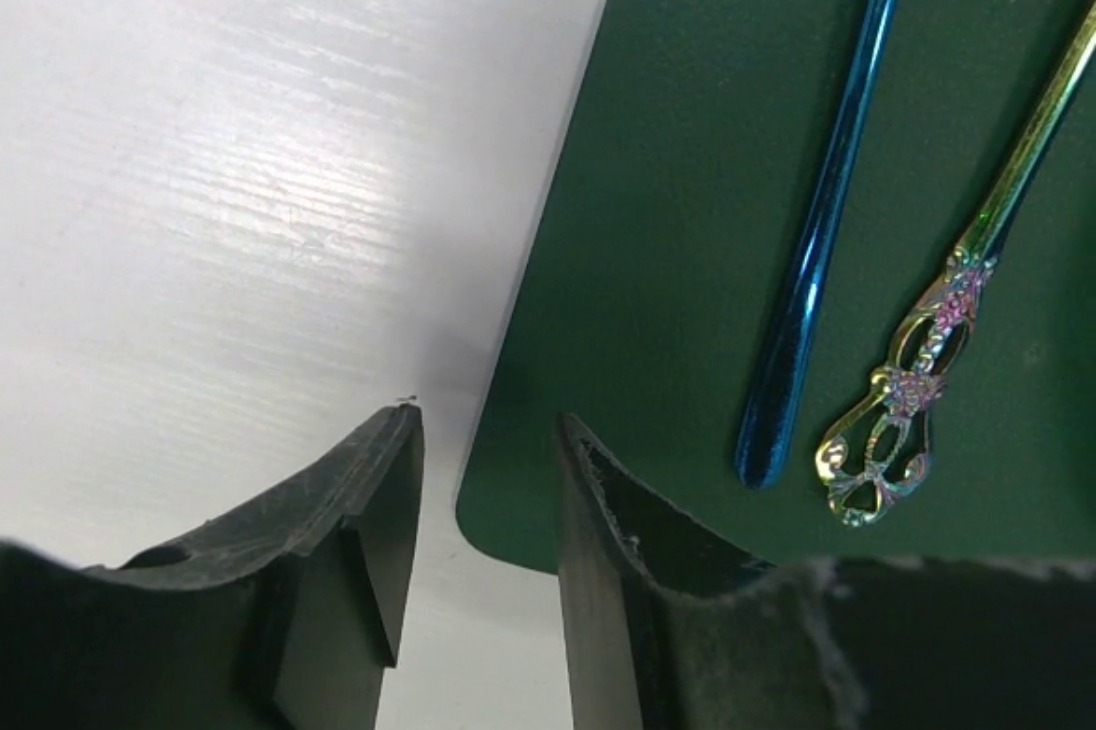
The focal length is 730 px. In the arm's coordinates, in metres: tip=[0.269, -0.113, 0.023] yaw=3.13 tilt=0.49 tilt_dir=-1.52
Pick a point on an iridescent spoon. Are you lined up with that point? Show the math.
Iridescent spoon: at (932, 335)
Going straight down, the gripper lands at: (486, 403)
Offset right in the image ≈ 0.090 m
Offset up in the image ≈ 0.019 m
Image right, in the arm's axes = (cos(yaw), sin(yaw)) = (cos(3.13), sin(3.13)) = (-1.000, 0.012)
Image up, in the arm's axes = (-sin(yaw), cos(yaw)) = (-0.012, -1.000)
Move = offset right * image right + offset up * image up = 0.090 * (-1.000, 0.012) + 0.019 * (-0.012, -1.000) = (-0.090, -0.018) m
Goal = tip + move = (0.269, -0.113) + (-0.090, -0.018) = (0.179, -0.131) m
Length of the move = sqrt((-0.090)^2 + (-0.018)^2) = 0.092 m
Lined up (within 0.02 m)? 0.092 >= 0.02, so no
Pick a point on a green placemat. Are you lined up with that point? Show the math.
Green placemat: at (716, 73)
Going straight down, the gripper lands at: (486, 403)
Offset right in the image ≈ 0.041 m
Offset up in the image ≈ 0.067 m
Image right, in the arm's axes = (cos(yaw), sin(yaw)) = (cos(3.13), sin(3.13)) = (-1.000, 0.012)
Image up, in the arm's axes = (-sin(yaw), cos(yaw)) = (-0.012, -1.000)
Move = offset right * image right + offset up * image up = 0.041 * (-1.000, 0.012) + 0.067 * (-0.012, -1.000) = (-0.042, -0.067) m
Goal = tip + move = (0.269, -0.113) + (-0.042, -0.067) = (0.227, -0.180) m
Length of the move = sqrt((-0.042)^2 + (-0.067)^2) = 0.079 m
Lined up (within 0.02 m)? 0.079 >= 0.02, so no
